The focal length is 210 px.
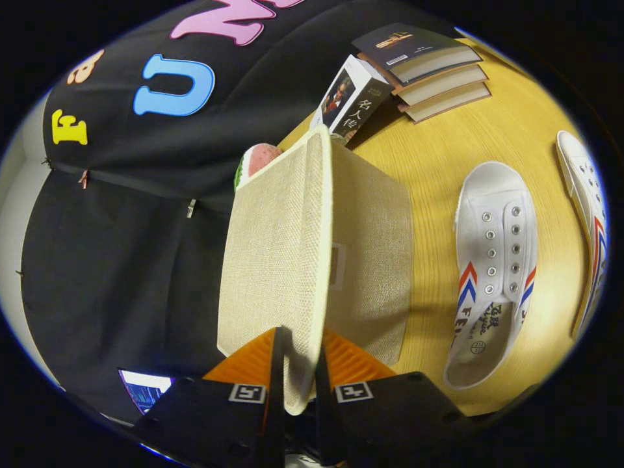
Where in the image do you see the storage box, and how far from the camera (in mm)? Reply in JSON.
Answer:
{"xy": [370, 253], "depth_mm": 188}

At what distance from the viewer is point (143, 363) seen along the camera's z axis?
570 mm

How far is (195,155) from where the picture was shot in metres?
0.765

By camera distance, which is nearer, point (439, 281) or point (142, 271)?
point (439, 281)

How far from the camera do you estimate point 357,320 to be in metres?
0.166

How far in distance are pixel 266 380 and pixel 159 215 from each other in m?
1.117

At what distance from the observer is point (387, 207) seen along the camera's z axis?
222 millimetres

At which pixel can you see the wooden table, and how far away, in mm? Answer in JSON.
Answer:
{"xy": [439, 149], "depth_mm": 246}

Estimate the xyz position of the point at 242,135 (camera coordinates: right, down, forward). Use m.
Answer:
(-0.261, -0.441, 0.714)

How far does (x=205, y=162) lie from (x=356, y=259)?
2.975 ft

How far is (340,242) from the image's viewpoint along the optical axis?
0.163m

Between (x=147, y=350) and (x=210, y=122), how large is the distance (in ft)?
3.826

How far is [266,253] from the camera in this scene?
18.0 cm

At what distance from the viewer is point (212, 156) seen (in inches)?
31.30

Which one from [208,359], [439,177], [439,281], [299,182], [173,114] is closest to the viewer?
[299,182]

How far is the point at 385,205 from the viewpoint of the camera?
220mm

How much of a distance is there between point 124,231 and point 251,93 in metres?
0.905

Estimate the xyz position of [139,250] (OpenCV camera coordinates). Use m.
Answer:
(-0.819, 0.081, 0.771)

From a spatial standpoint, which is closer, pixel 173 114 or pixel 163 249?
pixel 173 114
